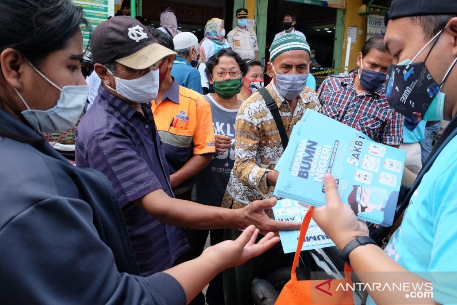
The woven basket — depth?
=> Looks like 2.07 m.
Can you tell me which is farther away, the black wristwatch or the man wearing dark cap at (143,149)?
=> The man wearing dark cap is more distant.
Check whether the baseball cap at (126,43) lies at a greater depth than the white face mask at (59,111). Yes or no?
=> yes
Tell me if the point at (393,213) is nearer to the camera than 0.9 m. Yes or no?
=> no
